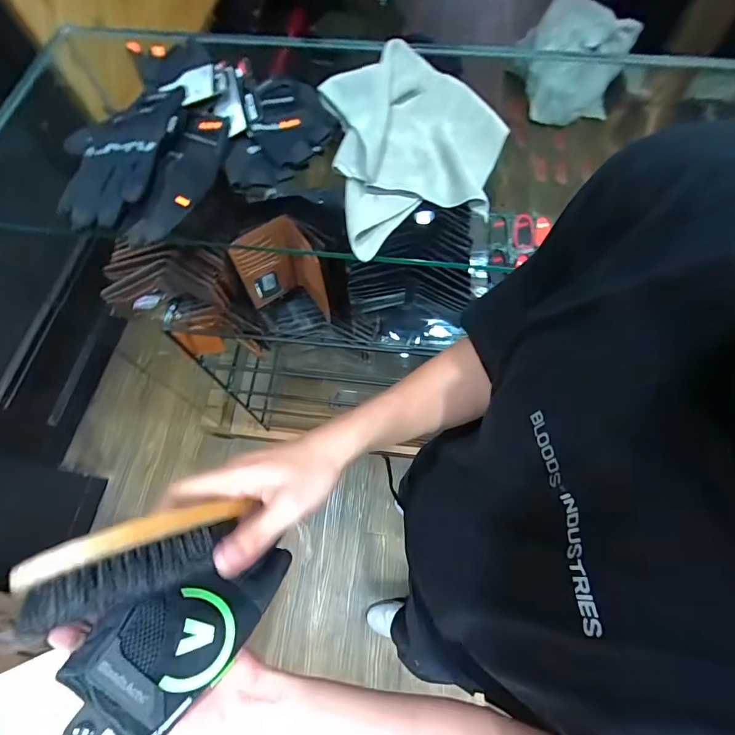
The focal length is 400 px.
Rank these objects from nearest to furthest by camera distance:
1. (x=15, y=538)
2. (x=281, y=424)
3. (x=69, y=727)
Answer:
(x=69, y=727) < (x=15, y=538) < (x=281, y=424)

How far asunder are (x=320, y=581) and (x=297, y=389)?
709mm

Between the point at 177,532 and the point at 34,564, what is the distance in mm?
72

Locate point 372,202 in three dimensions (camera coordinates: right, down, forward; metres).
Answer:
(0.006, -0.198, 0.487)

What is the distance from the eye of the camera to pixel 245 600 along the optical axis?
34.1cm

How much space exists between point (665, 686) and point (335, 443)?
0.770 feet

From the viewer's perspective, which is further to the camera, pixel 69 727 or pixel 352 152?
pixel 352 152

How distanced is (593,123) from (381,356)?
190.1 centimetres

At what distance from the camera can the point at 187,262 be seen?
0.693 meters

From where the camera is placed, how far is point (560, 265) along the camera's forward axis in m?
0.273

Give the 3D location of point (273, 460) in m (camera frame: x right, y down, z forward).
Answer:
(-0.073, 0.072, 0.313)

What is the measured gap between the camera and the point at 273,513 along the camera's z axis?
0.943 feet

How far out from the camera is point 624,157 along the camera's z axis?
0.247 metres

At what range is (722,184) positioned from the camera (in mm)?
203

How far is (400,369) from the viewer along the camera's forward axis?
91.1 centimetres

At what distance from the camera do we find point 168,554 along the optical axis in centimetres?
25.4

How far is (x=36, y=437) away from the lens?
4.546 ft

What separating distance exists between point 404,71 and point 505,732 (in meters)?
0.698

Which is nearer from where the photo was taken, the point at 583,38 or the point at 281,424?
the point at 281,424

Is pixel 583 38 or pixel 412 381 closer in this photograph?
pixel 412 381

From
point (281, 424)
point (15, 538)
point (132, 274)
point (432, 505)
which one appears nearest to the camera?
point (432, 505)

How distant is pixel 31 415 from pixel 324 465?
147.6 cm

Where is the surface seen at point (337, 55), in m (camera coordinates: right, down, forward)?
(-0.045, -0.469, 0.606)
